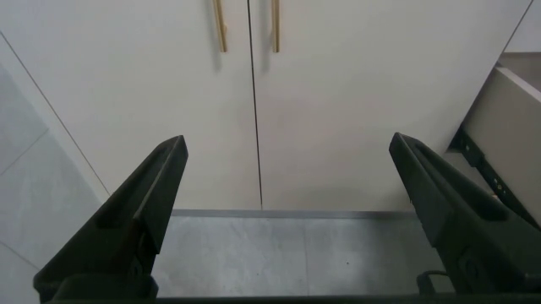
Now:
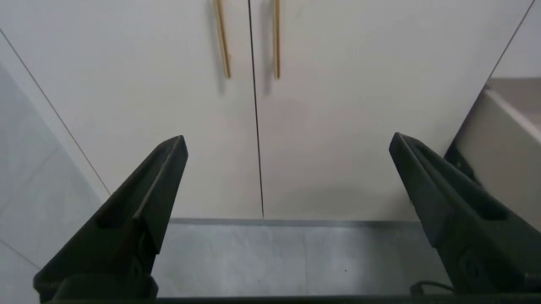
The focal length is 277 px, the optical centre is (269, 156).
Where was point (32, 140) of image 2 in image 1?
[14, 124]
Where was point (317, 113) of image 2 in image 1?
[318, 94]
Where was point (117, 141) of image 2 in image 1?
[106, 126]
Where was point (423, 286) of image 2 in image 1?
[431, 276]
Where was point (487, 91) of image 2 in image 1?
[499, 69]
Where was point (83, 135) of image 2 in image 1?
[70, 119]
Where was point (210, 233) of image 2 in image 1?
[206, 226]
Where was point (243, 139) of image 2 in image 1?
[240, 123]
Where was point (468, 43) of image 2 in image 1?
[482, 13]
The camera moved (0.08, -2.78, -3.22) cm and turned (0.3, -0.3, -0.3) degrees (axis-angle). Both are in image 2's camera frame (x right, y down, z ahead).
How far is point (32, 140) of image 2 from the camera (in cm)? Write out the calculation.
Same point in image 1: (14, 124)
Lens distortion: small
Without the rotation = (14, 124) rotated by (-0.3, 0.3, 0.3) degrees = (17, 124)
Parallax in y = 124 - 140 = -16 px
Pixels from centre = 124 - 156 = -32 px
Depth = (focal length * move down - pixels from centre * move ahead) / parallax = (277 * (-2.78) - (-32) * (-3.22)) / (-16) = (-770.06 - 103.04) / (-16) = -873.1 / (-16) = 54.6 cm
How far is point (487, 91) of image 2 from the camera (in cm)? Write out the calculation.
Same point in image 1: (499, 69)
Lens distortion: small
Without the rotation = (499, 69) rotated by (-0.3, 0.3, 0.3) degrees = (502, 71)
Parallax in y = 71 - 91 = -20 px
Pixels from centre = 71 - 156 = -85 px
Depth = (focal length * move down - pixels from centre * move ahead) / parallax = (277 * (-2.78) - (-85) * (-3.22)) / (-20) = (-770.06 - 273.7) / (-20) = -1043.76 / (-20) = 52.2 cm
